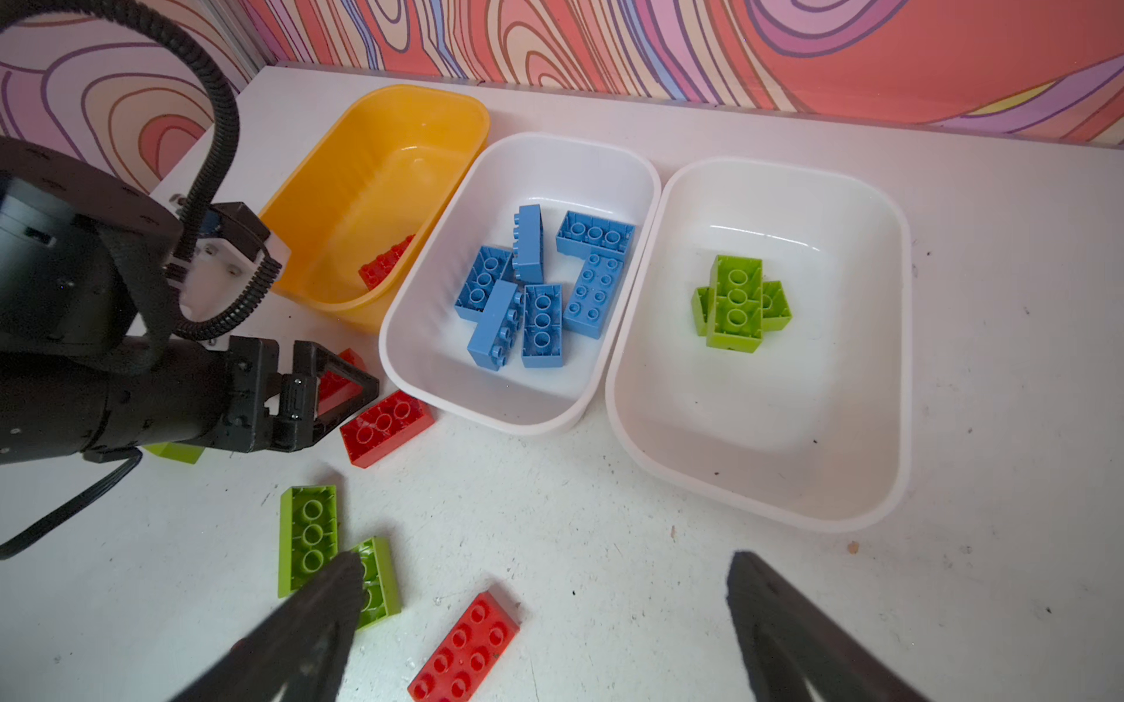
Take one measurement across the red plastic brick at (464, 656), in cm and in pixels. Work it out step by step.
Physical size ≈ 3.2 cm
Opposite edges: (443, 640), (487, 673)
Apparent size = √((487 - 443)² + (673 - 640)²) = 55 px
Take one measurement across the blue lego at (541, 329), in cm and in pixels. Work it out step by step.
Physical size ≈ 6.9 cm
Opposite edges: (541, 285), (542, 367)
Apparent size = √((542 - 541)² + (367 - 285)²) = 82 px
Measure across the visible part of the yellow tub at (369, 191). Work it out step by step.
Physical size ≈ 24.1 cm
Opposite edges: (301, 303), (425, 88)
Apparent size = √((425 - 301)² + (303 - 88)²) = 248 px
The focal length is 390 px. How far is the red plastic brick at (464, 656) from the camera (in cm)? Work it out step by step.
Distance = focal length · physical size / apparent size = 390 · 3.2 / 55 = 22.7 cm
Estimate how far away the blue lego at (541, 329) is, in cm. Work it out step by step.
Distance = focal length · physical size / apparent size = 390 · 6.9 / 82 = 32.8 cm
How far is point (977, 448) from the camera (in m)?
0.26
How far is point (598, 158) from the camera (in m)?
0.34
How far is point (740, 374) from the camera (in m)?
0.30
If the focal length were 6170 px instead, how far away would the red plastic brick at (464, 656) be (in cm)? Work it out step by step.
Distance = focal length · physical size / apparent size = 6170 · 3.2 / 55 = 359.0 cm
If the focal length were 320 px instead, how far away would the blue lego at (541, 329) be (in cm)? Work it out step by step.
Distance = focal length · physical size / apparent size = 320 · 6.9 / 82 = 26.9 cm
